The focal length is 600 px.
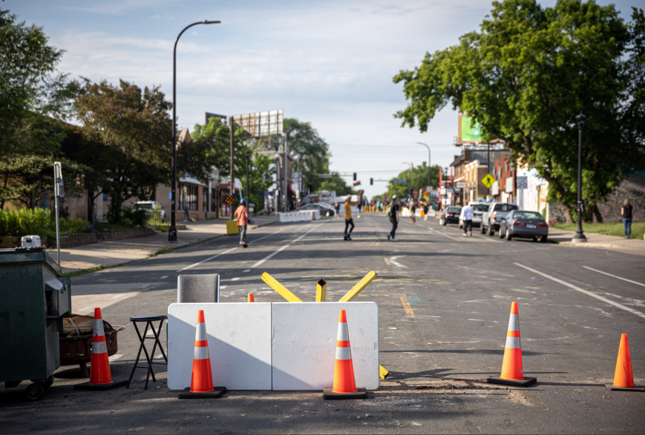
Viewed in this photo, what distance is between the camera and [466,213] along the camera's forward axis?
31.5m

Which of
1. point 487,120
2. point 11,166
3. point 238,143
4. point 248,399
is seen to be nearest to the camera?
point 248,399

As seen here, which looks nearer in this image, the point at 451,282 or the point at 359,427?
the point at 359,427

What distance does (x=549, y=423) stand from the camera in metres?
4.73

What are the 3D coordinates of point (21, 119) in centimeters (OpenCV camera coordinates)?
(-1015, -331, 2008)

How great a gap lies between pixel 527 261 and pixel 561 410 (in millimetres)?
13943

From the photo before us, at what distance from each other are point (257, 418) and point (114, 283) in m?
10.3

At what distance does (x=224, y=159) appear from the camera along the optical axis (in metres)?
33.1

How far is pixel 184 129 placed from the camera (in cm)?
5578

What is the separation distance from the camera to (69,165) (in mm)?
23016

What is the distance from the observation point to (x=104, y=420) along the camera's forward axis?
500 cm

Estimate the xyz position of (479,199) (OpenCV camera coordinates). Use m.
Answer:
(17.72, -2.06, 67.19)

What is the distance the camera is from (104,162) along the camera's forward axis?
27.1 meters

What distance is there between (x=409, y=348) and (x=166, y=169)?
81.8 ft

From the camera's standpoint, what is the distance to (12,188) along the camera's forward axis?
2253 cm

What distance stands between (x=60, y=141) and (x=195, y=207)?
31236mm

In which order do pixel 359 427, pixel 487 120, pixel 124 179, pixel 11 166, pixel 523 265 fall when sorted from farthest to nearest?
pixel 487 120 → pixel 124 179 → pixel 11 166 → pixel 523 265 → pixel 359 427

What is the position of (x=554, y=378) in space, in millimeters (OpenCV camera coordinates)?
(2369, 1642, 6090)

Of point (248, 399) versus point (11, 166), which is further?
point (11, 166)

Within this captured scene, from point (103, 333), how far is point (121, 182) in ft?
82.2

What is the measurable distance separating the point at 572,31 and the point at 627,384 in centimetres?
3235

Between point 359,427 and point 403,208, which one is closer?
point 359,427

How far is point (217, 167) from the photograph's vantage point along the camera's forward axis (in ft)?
106
